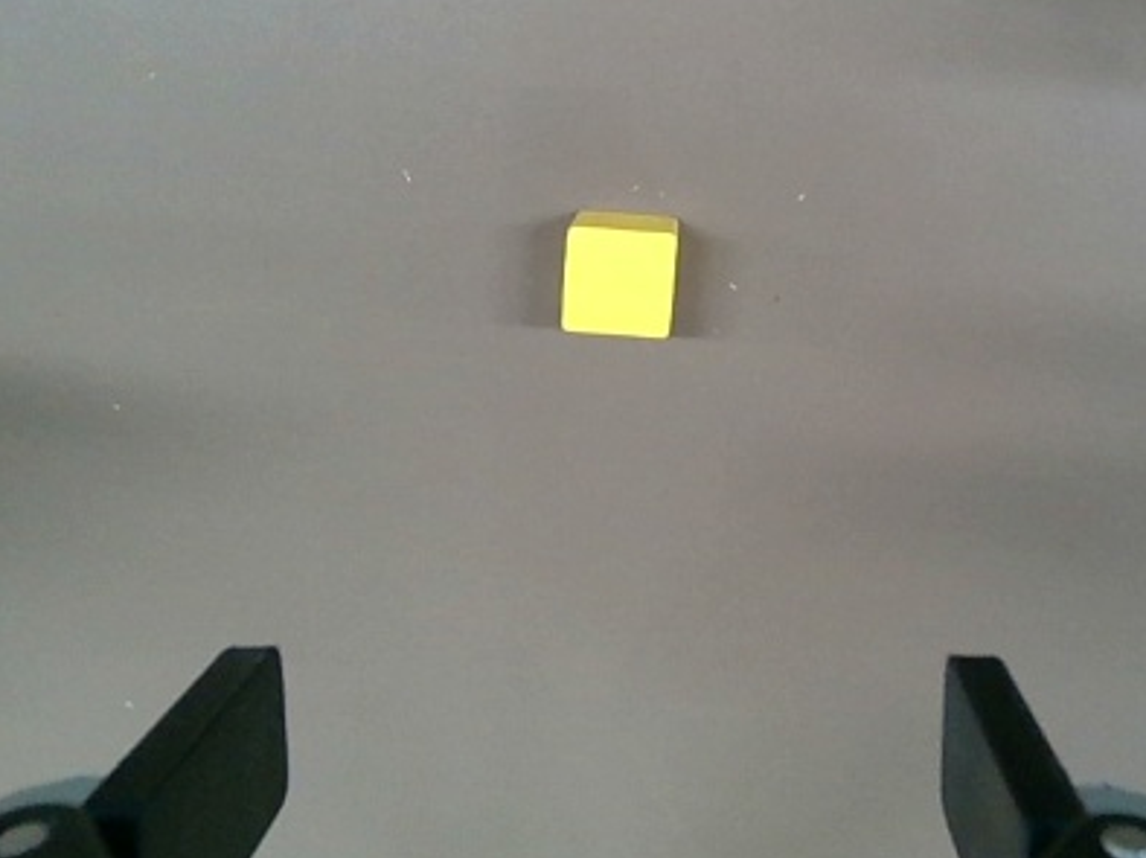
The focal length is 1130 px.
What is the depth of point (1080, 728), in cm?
61.5
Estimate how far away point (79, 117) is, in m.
0.543
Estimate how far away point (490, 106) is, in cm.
54.3
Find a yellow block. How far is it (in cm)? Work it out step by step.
Location: (623, 254)
Edge pixels: (615, 333), (624, 214)
Size in the image = √((624 − 615)² + (333 − 214)²) = 119 px
True size ≈ 5.5 cm
Distance from the camera = focal length × true size ÷ size in the image = 1130 × 5.5 ÷ 119 = 52.2 cm
